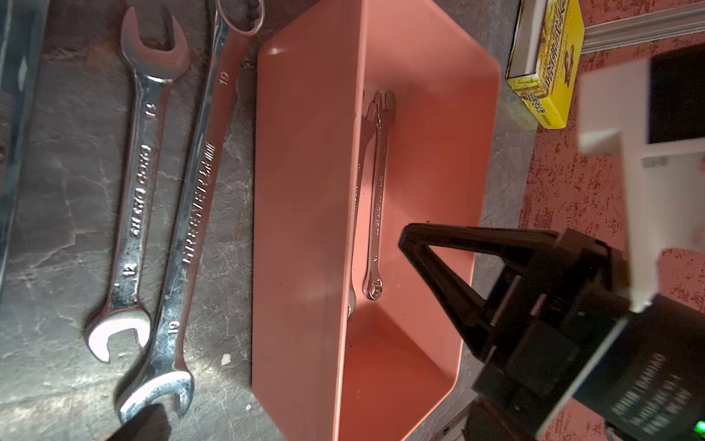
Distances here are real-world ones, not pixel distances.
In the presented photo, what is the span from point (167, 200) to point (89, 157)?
0.036 meters

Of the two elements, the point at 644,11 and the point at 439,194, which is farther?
the point at 644,11

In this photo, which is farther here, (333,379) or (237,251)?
(237,251)

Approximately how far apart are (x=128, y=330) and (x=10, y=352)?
42 millimetres

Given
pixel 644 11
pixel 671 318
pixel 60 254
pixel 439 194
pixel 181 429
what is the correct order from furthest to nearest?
1. pixel 644 11
2. pixel 439 194
3. pixel 181 429
4. pixel 671 318
5. pixel 60 254

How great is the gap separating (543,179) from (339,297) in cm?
73.3

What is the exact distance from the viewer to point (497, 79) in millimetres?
237

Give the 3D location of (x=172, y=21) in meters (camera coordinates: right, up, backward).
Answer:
(-0.084, 0.086, -0.140)

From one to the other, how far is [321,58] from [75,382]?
17.7 centimetres

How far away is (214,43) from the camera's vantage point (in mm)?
158

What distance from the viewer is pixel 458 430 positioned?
59.8cm

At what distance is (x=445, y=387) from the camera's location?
251mm

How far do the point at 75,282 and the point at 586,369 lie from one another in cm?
21.7

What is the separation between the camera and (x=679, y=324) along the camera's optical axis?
141 millimetres

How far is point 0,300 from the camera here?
0.341ft

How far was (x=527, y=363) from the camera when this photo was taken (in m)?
0.143

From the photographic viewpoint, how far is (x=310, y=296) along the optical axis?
0.504 ft

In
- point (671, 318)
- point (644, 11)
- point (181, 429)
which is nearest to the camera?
point (671, 318)

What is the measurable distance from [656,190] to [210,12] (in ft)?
0.688

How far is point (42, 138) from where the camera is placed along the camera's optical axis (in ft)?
0.368

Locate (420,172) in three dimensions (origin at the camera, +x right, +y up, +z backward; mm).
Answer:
(56, 37, -278)

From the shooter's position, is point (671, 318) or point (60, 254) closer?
point (60, 254)

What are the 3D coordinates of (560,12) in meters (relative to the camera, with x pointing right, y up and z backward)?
(0.310, 0.293, -0.531)
